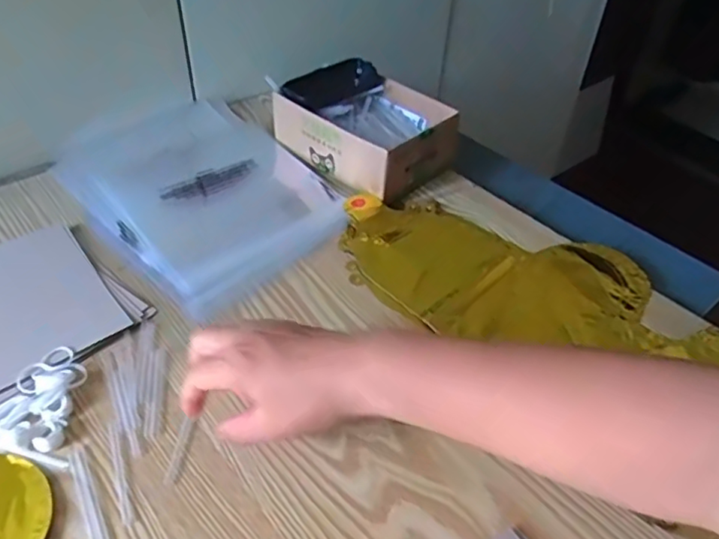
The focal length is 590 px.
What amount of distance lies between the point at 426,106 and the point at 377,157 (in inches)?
5.08

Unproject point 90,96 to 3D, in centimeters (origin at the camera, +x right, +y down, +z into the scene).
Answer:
(-32.8, -21.1, 71.1)

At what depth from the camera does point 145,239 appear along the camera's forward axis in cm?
58.6

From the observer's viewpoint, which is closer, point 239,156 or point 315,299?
point 315,299

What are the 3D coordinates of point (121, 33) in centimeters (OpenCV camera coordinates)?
(-28.1, -27.9, 69.0)

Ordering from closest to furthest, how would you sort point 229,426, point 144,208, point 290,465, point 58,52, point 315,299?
point 229,426
point 290,465
point 315,299
point 144,208
point 58,52

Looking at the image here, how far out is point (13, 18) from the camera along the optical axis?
2.115ft

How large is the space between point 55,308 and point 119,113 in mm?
311

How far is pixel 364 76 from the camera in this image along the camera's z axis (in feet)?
2.369

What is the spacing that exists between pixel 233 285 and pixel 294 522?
0.235m

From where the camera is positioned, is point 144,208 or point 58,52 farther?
point 58,52

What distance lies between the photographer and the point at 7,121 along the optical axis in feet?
2.249

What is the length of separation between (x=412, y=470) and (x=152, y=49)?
1.890ft

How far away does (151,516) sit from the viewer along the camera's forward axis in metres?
0.388

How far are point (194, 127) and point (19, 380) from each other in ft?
1.307

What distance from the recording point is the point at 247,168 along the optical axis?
26.83 inches

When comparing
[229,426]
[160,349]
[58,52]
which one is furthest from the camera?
[58,52]

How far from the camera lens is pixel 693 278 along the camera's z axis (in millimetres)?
629

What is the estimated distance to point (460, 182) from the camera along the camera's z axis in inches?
26.95

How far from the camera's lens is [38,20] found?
65.5 centimetres

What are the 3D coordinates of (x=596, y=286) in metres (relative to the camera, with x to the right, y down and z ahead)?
(0.228, 0.016, 0.582)

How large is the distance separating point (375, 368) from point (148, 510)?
0.189 meters

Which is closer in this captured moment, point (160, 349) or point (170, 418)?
point (170, 418)
